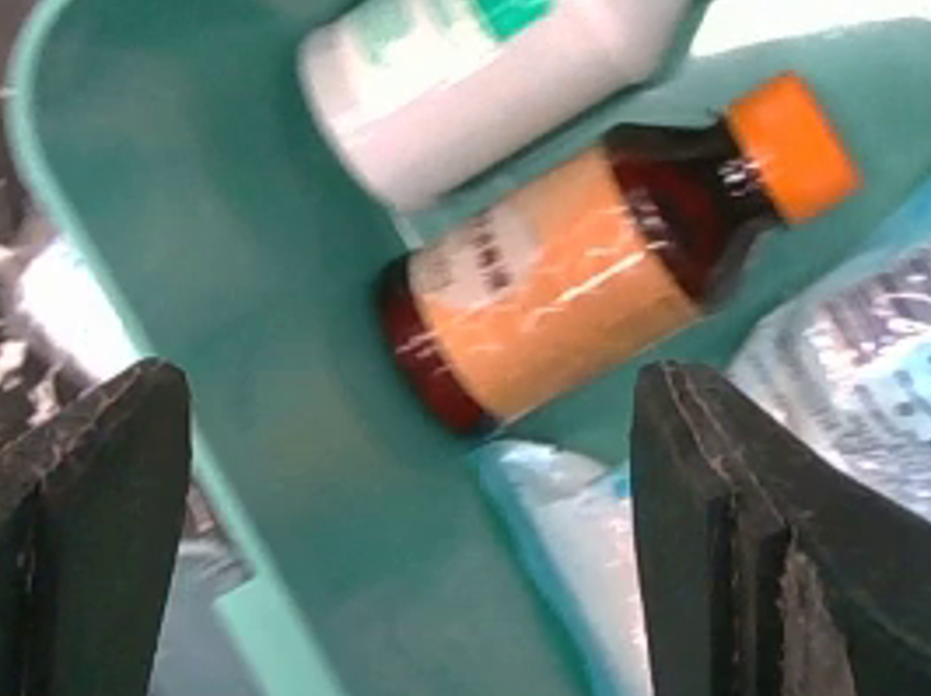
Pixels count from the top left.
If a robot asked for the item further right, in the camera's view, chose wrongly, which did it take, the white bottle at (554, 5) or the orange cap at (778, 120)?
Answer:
the white bottle
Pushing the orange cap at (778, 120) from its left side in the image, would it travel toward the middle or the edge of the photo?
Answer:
the edge
